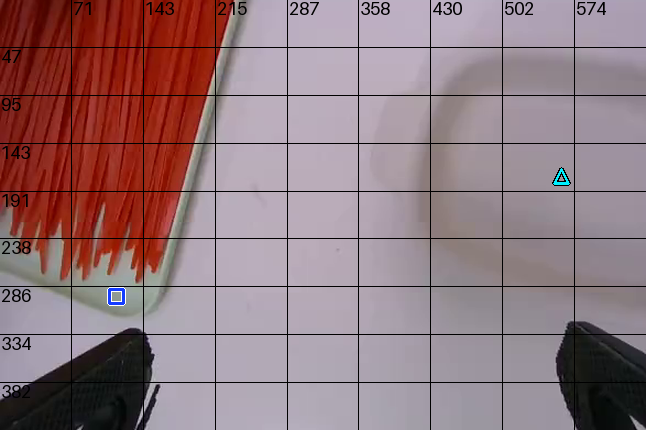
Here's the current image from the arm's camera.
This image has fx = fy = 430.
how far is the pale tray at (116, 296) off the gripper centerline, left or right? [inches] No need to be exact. Best guess: 7 inches to the left.
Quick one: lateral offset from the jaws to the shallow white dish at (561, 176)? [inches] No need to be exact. Should be 5 inches to the right.
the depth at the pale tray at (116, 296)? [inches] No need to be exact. Looks like 13 inches.
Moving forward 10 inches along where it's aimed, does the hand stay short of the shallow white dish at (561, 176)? no
